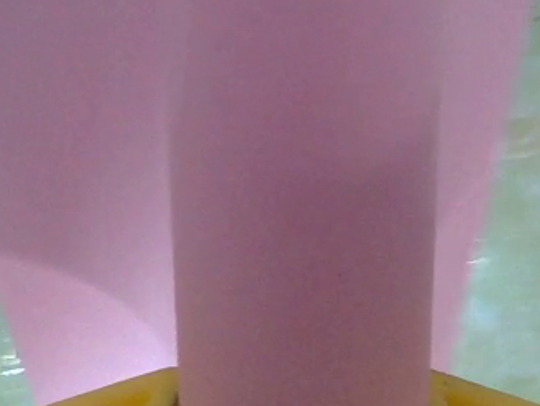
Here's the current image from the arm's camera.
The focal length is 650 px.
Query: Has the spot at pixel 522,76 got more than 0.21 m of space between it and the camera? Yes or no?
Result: No
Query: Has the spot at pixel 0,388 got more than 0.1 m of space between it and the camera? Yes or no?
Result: Yes
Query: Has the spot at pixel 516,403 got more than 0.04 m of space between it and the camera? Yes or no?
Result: Yes
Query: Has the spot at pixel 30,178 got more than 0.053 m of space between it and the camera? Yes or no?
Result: Yes
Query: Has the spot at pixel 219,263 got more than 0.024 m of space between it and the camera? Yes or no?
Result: Yes
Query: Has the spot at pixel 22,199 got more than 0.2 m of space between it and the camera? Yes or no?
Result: No
